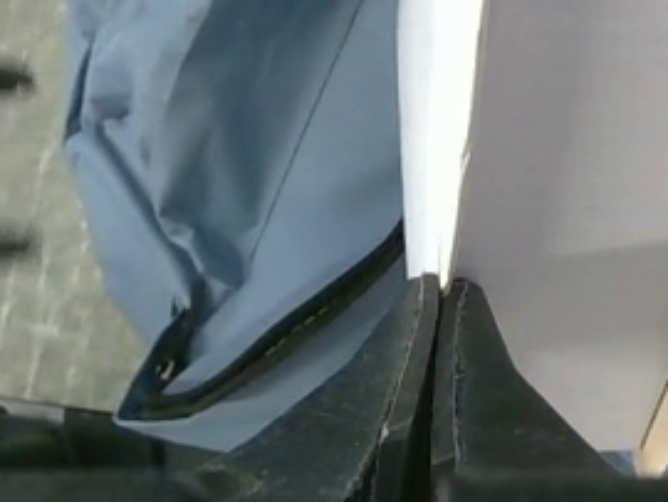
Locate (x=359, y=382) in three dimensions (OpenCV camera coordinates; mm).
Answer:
(3, 13, 103)

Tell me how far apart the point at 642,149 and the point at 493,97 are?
22 millimetres

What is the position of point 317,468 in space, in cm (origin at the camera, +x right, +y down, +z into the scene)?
(-0.1, 1.7, 8.1)

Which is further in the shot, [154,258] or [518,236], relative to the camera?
[154,258]

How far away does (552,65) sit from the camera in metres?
0.11

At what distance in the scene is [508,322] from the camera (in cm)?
14.8

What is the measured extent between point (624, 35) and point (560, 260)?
0.04m

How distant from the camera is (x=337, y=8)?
44.3cm

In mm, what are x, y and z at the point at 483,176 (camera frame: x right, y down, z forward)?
(19, -10, 124)

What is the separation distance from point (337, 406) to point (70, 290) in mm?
637

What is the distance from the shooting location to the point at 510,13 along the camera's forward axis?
10.5cm

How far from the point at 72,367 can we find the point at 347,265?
1.133ft

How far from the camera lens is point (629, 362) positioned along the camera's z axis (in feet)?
0.52

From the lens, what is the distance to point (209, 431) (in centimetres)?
46.7

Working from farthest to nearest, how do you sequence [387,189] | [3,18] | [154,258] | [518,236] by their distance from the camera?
[3,18] > [154,258] > [387,189] > [518,236]

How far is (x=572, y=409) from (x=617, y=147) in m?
0.06

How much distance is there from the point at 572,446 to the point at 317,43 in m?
0.39

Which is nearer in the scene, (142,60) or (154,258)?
(142,60)

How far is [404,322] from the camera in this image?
0.12 meters

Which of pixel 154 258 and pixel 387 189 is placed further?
pixel 154 258

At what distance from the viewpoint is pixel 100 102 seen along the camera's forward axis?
0.60 metres

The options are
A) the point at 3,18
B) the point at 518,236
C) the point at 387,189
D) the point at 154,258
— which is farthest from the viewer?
the point at 3,18

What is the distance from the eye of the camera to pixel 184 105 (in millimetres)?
458
